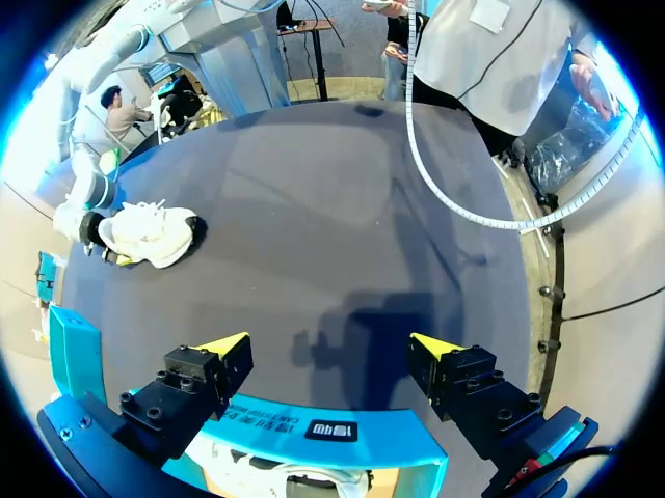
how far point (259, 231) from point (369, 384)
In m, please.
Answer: 0.295 m
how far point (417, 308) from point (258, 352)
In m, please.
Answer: 0.242 m
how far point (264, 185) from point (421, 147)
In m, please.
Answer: 0.323 m
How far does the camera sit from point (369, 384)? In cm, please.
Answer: 26.3 cm
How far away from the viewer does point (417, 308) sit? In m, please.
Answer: 0.291 m
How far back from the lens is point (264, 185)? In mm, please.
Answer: 390 mm
